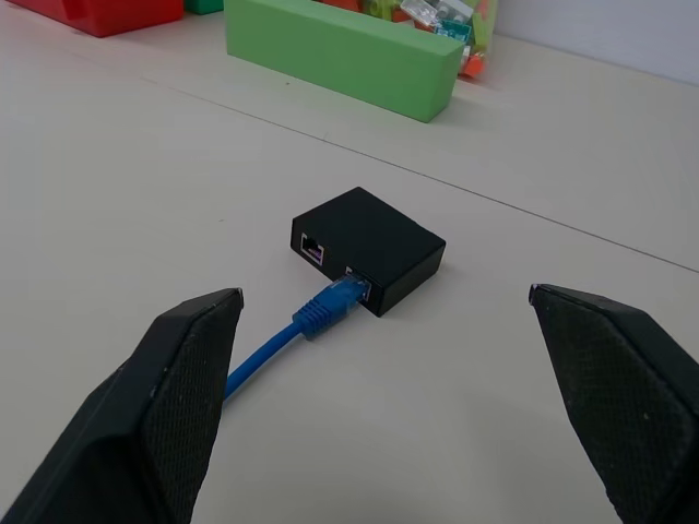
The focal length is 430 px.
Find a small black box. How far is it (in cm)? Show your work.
Location: (353, 234)
Edges: (319, 206), (418, 284)
Size in the image = √((418 − 319)² + (284 − 206)²) = 126 px
True size ≈ 5.8 cm
Distance from the camera = focal length × true size ÷ size in the image = 430 × 5.8 ÷ 126 = 19.8 cm
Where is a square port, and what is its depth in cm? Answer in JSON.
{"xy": [311, 250], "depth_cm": 18.9}
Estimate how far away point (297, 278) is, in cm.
18.7
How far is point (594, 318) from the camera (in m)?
0.077
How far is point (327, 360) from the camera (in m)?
0.158
